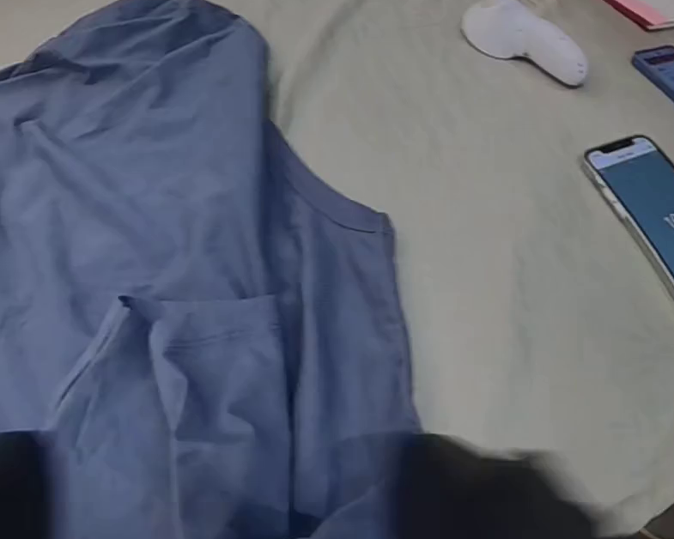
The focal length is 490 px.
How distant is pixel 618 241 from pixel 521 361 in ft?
0.36

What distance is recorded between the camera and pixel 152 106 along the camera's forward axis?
35.7 cm

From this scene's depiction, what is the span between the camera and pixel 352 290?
267 millimetres

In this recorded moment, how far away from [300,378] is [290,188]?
13.0cm

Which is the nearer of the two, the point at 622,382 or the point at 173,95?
the point at 622,382

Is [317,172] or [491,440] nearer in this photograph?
[491,440]

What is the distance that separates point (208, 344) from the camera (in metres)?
0.24

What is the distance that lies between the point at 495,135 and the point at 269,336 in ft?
0.72

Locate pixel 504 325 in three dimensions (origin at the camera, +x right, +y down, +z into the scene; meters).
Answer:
(0.090, 0.030, 0.254)

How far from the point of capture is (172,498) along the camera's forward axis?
0.20 meters

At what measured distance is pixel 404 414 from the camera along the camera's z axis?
227mm

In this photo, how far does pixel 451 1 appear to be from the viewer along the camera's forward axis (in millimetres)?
461

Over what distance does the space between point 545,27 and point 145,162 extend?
1.142 feet

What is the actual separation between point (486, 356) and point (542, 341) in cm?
3.3

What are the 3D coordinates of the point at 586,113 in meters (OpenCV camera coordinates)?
(0.203, -0.115, 0.349)

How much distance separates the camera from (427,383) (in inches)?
9.37

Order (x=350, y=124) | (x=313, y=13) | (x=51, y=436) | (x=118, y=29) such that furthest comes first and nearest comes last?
(x=313, y=13) > (x=118, y=29) > (x=350, y=124) > (x=51, y=436)

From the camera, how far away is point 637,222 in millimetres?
283

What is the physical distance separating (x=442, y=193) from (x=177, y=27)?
29.8 centimetres

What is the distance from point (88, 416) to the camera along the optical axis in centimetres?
22.3

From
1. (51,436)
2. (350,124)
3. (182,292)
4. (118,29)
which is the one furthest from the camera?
(118,29)

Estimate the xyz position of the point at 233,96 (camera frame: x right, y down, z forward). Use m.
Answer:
(-0.075, -0.132, 0.349)
